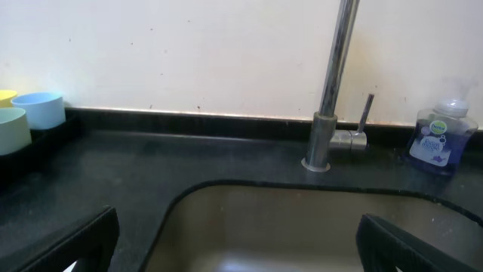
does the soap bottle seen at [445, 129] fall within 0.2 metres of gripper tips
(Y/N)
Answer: N.
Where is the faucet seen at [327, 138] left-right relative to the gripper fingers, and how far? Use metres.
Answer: Right by 0.116 metres.
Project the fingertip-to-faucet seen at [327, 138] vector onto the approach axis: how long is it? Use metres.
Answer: 0.257 metres.
